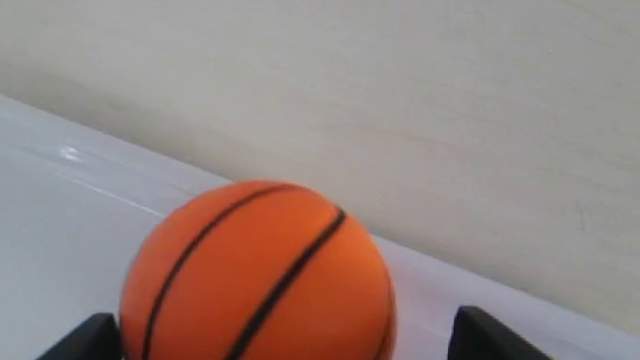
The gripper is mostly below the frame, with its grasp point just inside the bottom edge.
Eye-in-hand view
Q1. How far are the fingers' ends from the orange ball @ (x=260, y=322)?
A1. ~32 mm

